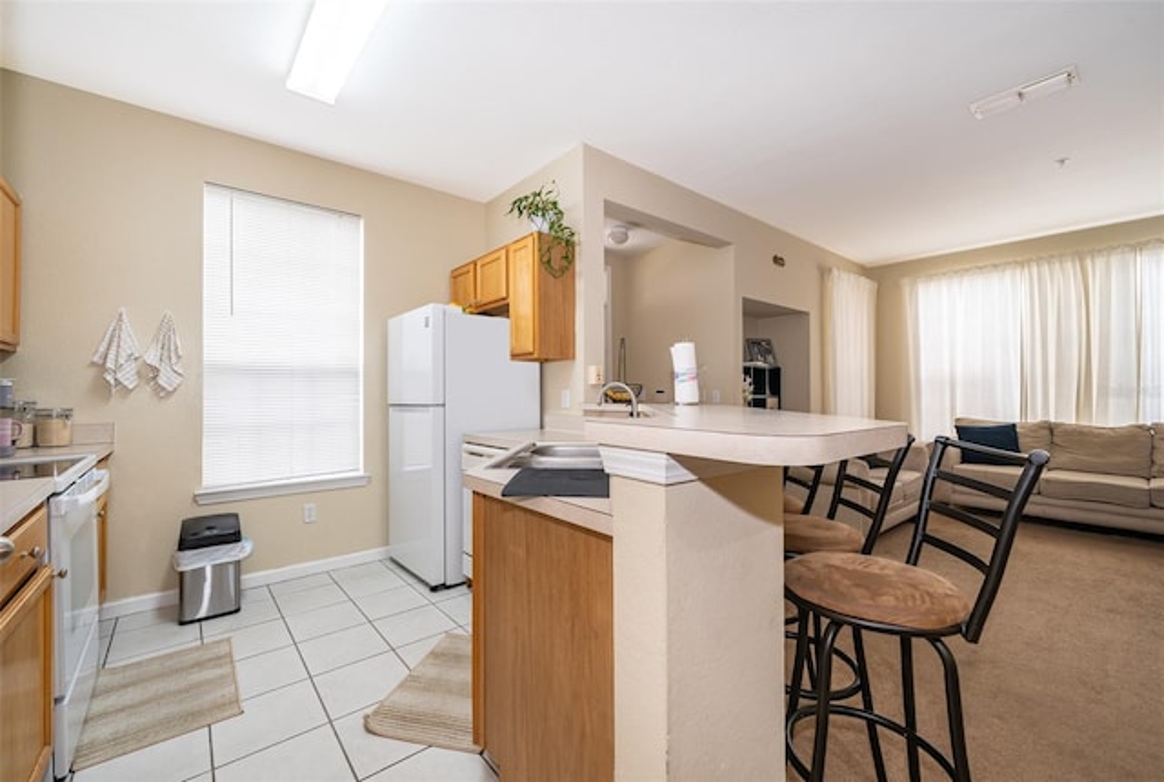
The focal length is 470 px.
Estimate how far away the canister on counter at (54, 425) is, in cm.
229.3
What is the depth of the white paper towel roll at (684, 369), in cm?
171.6
